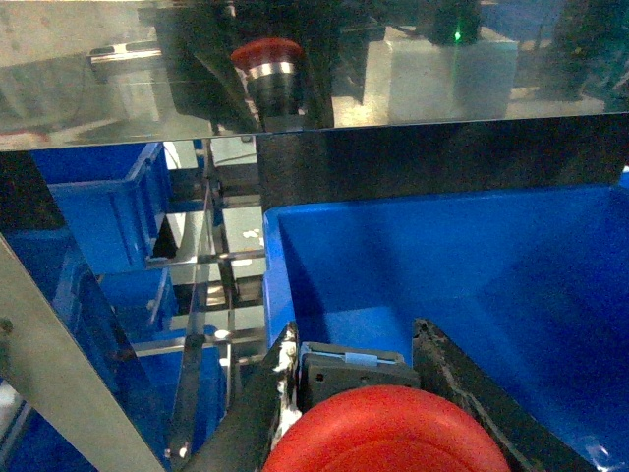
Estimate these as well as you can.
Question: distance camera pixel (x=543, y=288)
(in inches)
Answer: Roughly 23.1 inches.

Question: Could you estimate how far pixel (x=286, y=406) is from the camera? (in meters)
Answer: Roughly 0.067 meters.

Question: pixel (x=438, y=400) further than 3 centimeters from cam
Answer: Yes.

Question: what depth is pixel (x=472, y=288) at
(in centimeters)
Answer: Roughly 57.1 centimeters.

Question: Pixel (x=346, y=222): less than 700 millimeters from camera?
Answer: Yes.

